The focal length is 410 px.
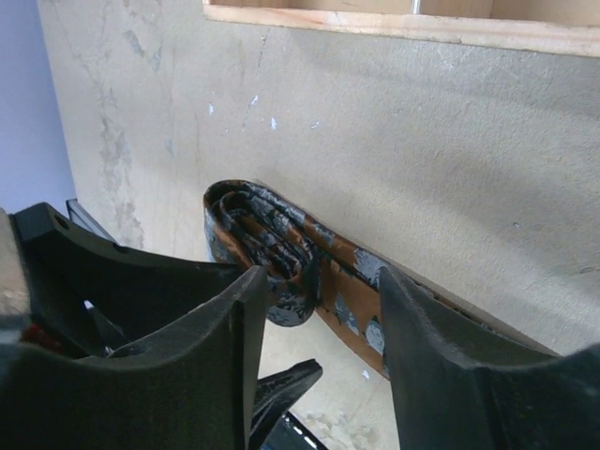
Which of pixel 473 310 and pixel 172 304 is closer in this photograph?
pixel 473 310

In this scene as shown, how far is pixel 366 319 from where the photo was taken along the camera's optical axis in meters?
0.216

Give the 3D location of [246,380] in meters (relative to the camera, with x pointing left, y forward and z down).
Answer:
(0.014, 0.110, 0.042)

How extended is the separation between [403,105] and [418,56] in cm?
2.1

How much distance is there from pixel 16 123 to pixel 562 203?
0.677 meters

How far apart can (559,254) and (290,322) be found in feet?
0.488

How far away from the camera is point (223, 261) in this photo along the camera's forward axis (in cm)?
25.2

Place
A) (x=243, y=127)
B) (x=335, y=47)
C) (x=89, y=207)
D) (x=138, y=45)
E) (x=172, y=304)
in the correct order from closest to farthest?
(x=335, y=47) < (x=172, y=304) < (x=243, y=127) < (x=138, y=45) < (x=89, y=207)

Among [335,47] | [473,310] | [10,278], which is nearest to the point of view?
[10,278]

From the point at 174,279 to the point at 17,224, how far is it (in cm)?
7.4

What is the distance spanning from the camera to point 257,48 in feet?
0.801

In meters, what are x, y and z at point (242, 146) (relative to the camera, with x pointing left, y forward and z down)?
(0.039, 0.282, -0.053)

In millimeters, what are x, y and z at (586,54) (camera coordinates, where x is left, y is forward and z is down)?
(-64, 86, -38)

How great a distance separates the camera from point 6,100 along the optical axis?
57.3 cm

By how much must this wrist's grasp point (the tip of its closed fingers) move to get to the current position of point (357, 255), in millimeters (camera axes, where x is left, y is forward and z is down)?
(-23, 69, -1)

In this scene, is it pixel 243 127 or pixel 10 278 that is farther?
pixel 243 127

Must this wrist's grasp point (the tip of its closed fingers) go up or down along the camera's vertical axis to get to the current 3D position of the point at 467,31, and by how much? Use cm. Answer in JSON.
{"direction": "up", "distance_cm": 6.8}

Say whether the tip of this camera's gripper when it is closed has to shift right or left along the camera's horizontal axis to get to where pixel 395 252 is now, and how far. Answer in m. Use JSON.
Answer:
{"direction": "right", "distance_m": 0.040}

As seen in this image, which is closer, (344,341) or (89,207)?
(344,341)

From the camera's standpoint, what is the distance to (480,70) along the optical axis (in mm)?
151

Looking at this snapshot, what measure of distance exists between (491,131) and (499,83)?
0.69 inches

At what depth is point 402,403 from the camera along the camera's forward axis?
0.104 m

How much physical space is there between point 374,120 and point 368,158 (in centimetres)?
1.9

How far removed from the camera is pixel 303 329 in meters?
0.287

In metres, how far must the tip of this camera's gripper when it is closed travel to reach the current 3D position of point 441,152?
0.075

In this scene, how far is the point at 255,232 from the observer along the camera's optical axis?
0.257m

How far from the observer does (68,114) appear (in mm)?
564
